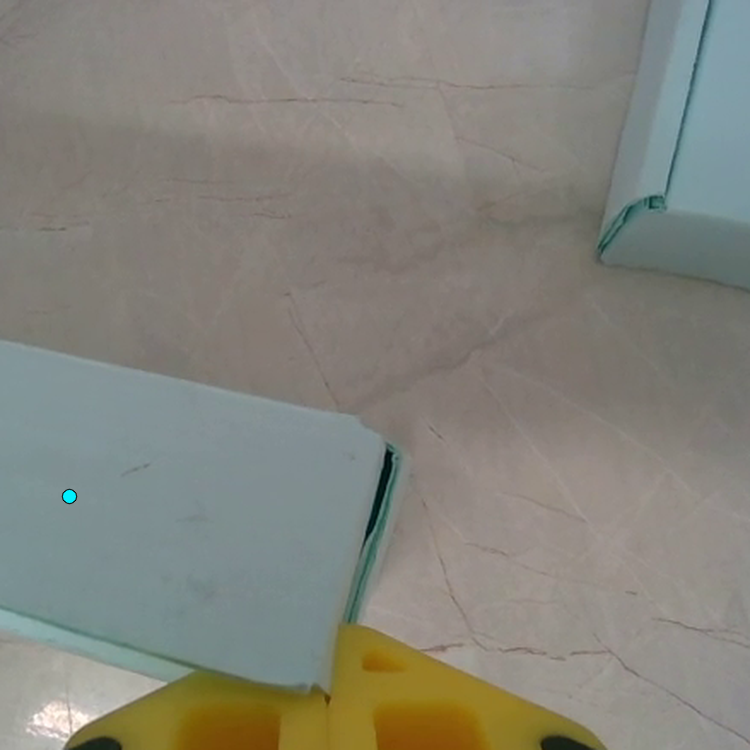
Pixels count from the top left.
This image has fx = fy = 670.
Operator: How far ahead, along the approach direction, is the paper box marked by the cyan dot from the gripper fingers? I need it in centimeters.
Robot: 1.2 centimetres.
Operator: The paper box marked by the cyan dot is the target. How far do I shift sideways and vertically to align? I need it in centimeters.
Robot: Left by 3.7 centimetres, up by 2.0 centimetres.
